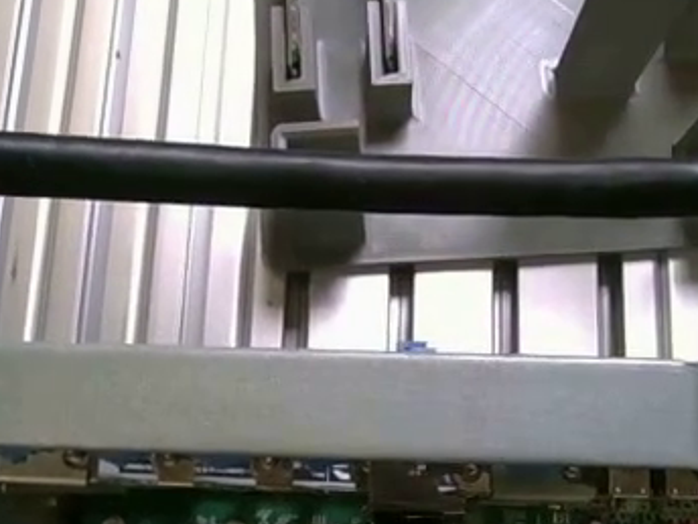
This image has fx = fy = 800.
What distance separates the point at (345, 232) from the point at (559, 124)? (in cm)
approximately 9.6 centimetres
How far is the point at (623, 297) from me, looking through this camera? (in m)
approximately 0.304 metres
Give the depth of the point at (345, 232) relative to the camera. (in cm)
approximately 29.7 centimetres
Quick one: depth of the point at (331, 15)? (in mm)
approximately 331 millimetres
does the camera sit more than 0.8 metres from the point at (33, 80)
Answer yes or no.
no
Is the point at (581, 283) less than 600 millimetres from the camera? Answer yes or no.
yes
